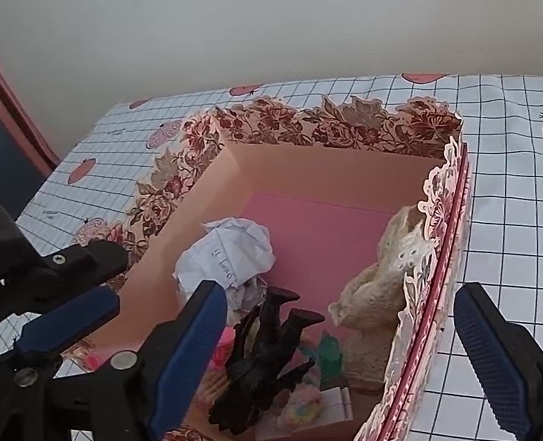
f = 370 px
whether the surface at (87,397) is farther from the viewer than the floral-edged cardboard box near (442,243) Nope
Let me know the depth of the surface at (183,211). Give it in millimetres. 331
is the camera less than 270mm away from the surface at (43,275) Yep
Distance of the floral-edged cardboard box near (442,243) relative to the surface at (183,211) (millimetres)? 227
